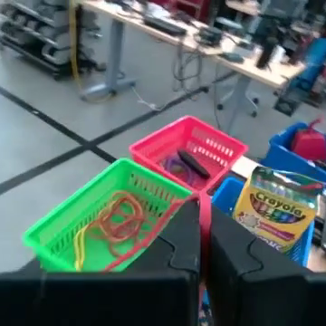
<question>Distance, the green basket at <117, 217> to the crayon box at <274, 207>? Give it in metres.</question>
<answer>0.179 metres</answer>
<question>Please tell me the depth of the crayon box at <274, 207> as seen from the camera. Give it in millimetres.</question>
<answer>297 millimetres</answer>
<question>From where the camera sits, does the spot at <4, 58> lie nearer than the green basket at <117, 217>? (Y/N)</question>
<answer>N</answer>
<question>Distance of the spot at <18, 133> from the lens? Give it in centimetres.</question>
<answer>204.0 centimetres</answer>
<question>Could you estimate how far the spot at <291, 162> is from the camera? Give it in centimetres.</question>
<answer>184.2 centimetres</answer>
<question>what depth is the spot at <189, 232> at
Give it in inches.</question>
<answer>3.1 inches</answer>
